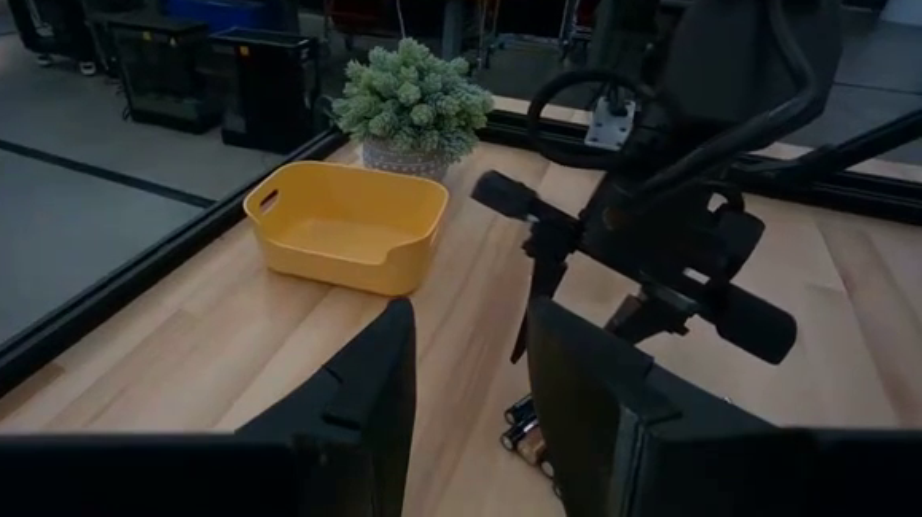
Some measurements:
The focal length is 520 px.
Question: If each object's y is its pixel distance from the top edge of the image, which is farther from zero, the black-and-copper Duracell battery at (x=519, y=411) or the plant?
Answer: The black-and-copper Duracell battery

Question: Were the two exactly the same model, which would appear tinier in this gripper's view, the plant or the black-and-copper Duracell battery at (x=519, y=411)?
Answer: The plant

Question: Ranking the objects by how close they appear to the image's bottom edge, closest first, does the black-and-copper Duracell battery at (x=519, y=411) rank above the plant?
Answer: Yes

